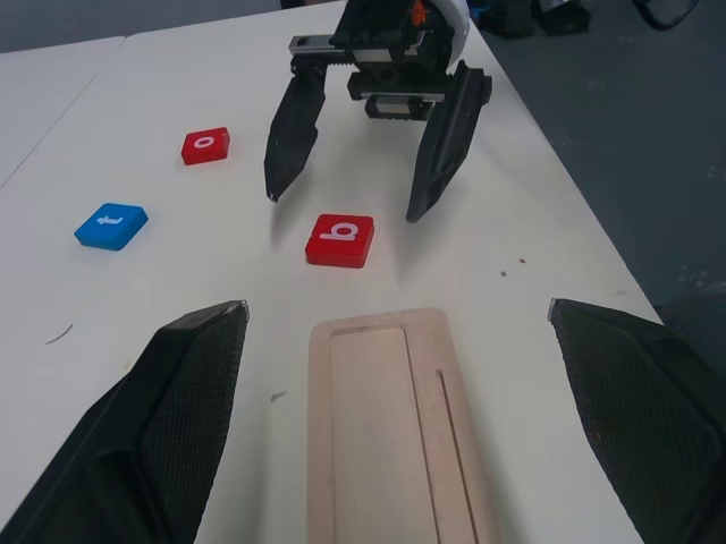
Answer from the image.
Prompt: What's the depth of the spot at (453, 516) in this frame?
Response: 15.2 centimetres.

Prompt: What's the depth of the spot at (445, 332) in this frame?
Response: 20.7 centimetres.

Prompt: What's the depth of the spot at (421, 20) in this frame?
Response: 20.1 centimetres.

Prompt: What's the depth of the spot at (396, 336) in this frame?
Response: 20.8 centimetres.

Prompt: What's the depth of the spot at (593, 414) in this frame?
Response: 8.6 centimetres.

